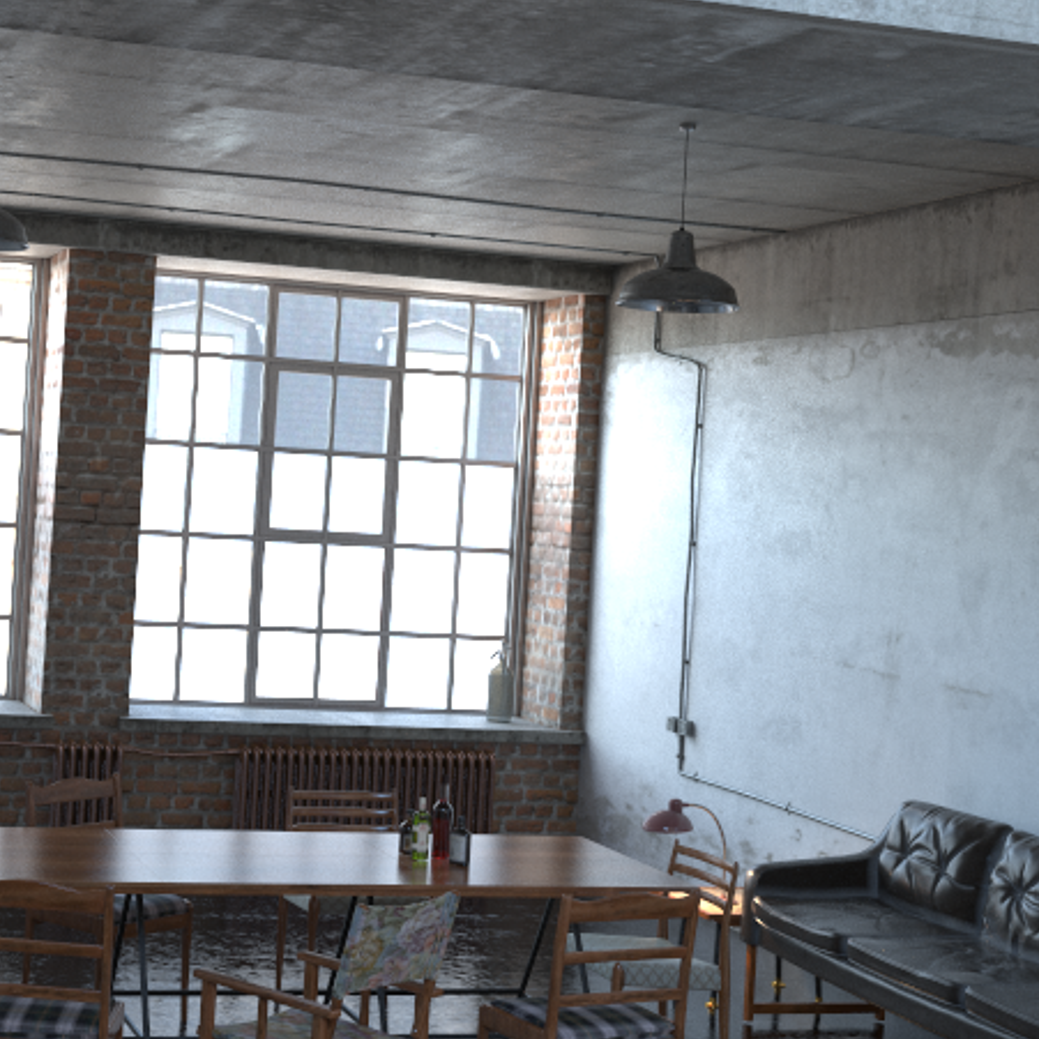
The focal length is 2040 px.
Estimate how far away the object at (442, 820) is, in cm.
798.8
